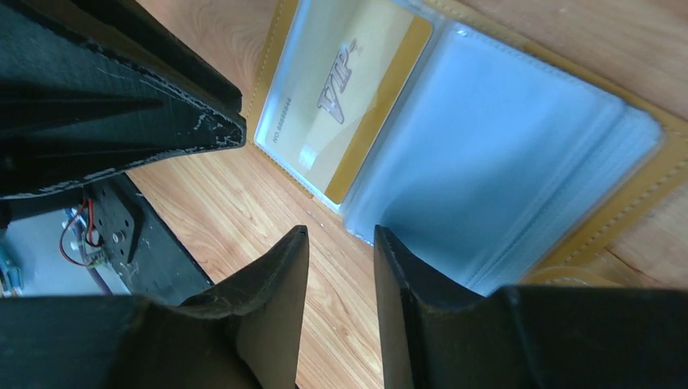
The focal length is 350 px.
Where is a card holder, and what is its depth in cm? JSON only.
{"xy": [459, 139], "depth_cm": 12.2}
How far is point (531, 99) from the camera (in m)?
0.11
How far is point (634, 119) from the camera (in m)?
0.10
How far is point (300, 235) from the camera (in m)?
0.13
